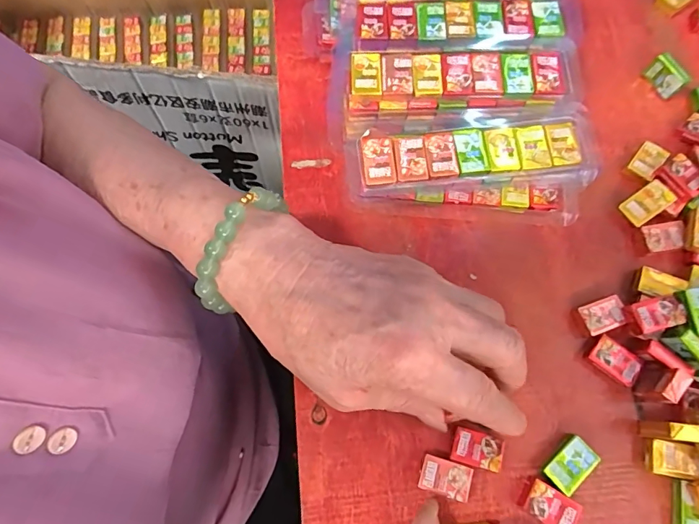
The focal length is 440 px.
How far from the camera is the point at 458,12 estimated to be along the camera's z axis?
10.09 inches

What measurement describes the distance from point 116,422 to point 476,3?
30.8cm

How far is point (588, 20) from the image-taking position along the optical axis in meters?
0.312

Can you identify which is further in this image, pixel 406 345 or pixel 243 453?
pixel 243 453

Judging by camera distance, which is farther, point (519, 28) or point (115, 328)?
point (519, 28)

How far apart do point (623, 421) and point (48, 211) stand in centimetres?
31.2

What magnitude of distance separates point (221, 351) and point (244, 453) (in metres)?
0.085

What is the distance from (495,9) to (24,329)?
294mm

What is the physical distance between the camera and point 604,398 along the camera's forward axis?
237mm

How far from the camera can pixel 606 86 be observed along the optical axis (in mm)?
297

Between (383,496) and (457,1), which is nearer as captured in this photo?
(383,496)

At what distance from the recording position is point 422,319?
0.583 ft

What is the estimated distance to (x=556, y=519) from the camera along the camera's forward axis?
21.2 centimetres

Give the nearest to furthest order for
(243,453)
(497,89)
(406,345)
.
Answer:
(406,345), (497,89), (243,453)

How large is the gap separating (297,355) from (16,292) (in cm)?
11.9

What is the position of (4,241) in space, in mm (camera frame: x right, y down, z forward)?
(-142, -9, 180)

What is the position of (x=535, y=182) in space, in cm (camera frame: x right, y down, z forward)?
(11.1, -4.7, 25.9)

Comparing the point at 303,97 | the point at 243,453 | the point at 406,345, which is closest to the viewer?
the point at 406,345

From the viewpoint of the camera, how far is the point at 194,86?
0.379m

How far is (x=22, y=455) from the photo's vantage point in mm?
193

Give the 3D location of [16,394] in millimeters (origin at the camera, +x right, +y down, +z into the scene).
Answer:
(-141, 56, 185)

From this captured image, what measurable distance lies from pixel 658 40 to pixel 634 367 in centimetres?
23.7

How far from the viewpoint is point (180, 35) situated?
0.694m
